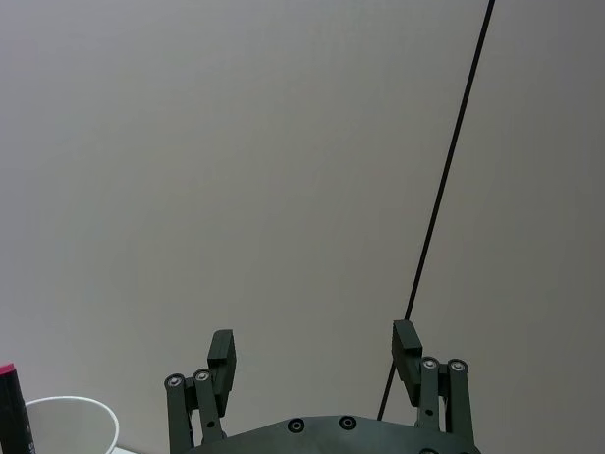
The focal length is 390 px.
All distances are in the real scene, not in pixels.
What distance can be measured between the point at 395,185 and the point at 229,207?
143mm

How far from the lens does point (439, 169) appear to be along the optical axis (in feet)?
0.97

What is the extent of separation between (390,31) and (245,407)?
354mm

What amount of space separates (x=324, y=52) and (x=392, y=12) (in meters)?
0.06

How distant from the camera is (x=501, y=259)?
0.980 ft

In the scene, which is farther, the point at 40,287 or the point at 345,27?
the point at 40,287

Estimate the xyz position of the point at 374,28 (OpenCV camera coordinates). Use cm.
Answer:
(5.4, -14.8, 28.6)

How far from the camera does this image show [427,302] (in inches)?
12.54

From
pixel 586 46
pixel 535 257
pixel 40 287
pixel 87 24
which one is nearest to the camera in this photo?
pixel 586 46

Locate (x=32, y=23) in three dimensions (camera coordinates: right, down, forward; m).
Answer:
(-0.242, -0.183, 0.345)

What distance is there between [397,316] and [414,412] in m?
0.09

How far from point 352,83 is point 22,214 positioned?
1.126 ft

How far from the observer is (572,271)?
0.29 meters

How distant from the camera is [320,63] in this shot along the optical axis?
300mm

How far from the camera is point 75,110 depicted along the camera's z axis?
0.35 metres

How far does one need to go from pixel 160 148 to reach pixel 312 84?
0.15 metres

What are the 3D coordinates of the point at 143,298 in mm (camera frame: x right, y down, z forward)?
(-153, 69, 375)

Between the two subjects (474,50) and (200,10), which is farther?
(200,10)

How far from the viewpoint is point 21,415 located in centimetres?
26.8

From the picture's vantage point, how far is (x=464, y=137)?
0.29 m

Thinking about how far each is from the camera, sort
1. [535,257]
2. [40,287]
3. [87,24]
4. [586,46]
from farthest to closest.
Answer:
1. [40,287]
2. [87,24]
3. [535,257]
4. [586,46]

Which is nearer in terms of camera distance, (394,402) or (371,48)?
(371,48)

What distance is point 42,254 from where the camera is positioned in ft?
1.27
